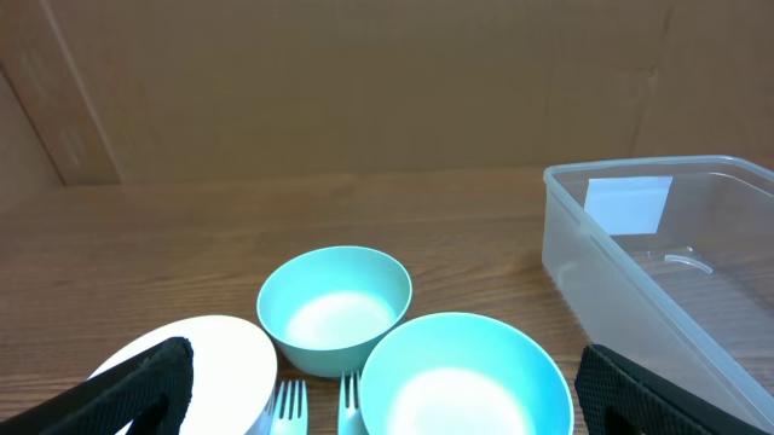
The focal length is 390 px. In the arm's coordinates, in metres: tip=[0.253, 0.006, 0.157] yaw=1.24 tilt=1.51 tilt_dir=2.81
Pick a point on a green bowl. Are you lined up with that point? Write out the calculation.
Green bowl: at (334, 296)
Going straight down, the gripper lands: below the picture
Offset right in the picture ≈ -0.055 m
Offset up in the picture ≈ 0.212 m
Picture right, in the arm's axes = (cos(yaw), sin(yaw)) = (cos(1.24), sin(1.24)) = (0.325, 0.946)
Picture up, in the arm's axes = (-sin(yaw), cos(yaw)) = (-0.946, 0.325)
Move = offset right * picture right + offset up * picture up = -0.055 * (0.325, 0.946) + 0.212 * (-0.946, 0.325) = (-0.218, 0.017) m
Goal = tip + move = (0.253, 0.006) + (-0.218, 0.017) = (0.035, 0.023) m
Distance to move = sqrt((-0.218)^2 + 0.017^2) = 0.219 m
Lined up (within 0.02 m)? 0.219 >= 0.02, so no
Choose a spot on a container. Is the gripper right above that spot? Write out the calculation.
Container: at (659, 236)
Going straight down, the gripper lands: below the picture
Offset right in the picture ≈ 0.270 m
Offset up in the picture ≈ 0.268 m
Picture right, in the arm's axes = (cos(yaw), sin(yaw)) = (cos(1.24), sin(1.24)) = (0.325, 0.946)
Picture up, in the arm's axes = (-sin(yaw), cos(yaw)) = (-0.946, 0.325)
Move = offset right * picture right + offset up * picture up = 0.270 * (0.325, 0.946) + 0.268 * (-0.946, 0.325) = (-0.166, 0.343) m
Goal = tip + move = (0.253, 0.006) + (-0.166, 0.343) = (0.087, 0.349) m
Distance to move = sqrt((-0.166)^2 + 0.343^2) = 0.381 m
Lined up (within 0.02 m)? 0.381 >= 0.02, so no
